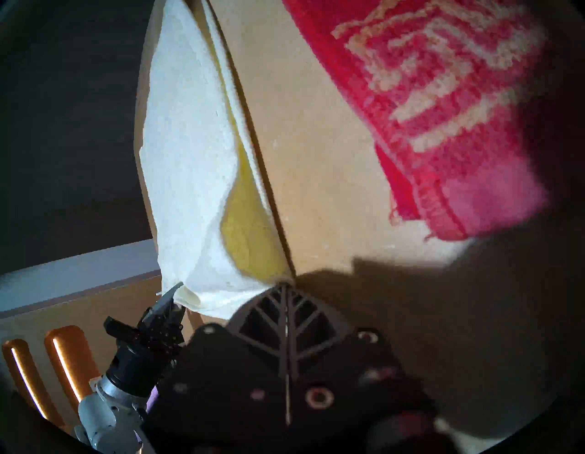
In this image, the depth of pixel column 290, row 250 is roughly 4.6 inches.
Ranking pixel column 228, row 44 and pixel column 345, row 203 by depth, the farther comes out as pixel column 228, row 44.
Going straight from pixel column 290, row 250 to pixel column 228, row 44 covers 5.1 inches.
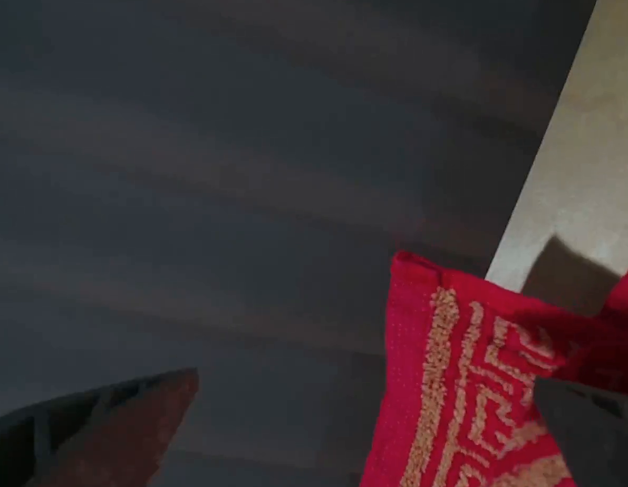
In this image, the depth of pixel column 608, row 415 is roughly 3.2 inches.
Ranking pixel column 303, row 287 and pixel column 44, row 451 by depth, the farther comes out as pixel column 303, row 287.
Going straight from pixel column 414, row 437 to pixel column 303, row 287 covers 24.2 inches.
